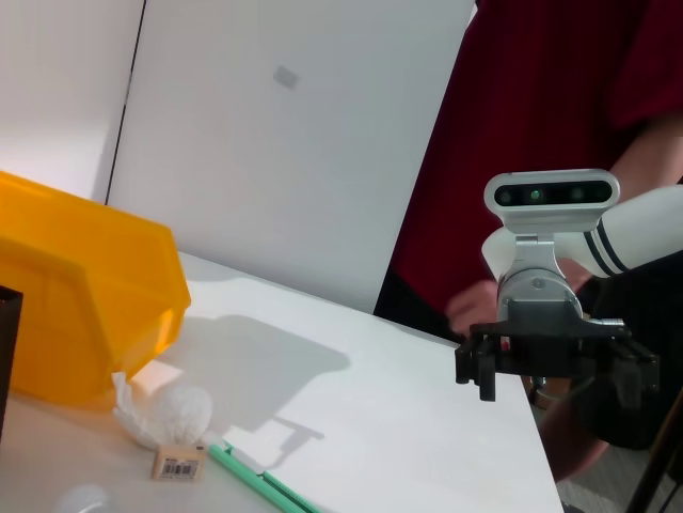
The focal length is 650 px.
Q: Find the dark red shirt and give the pixel.
A: (x=555, y=140)
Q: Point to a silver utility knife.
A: Not in frame
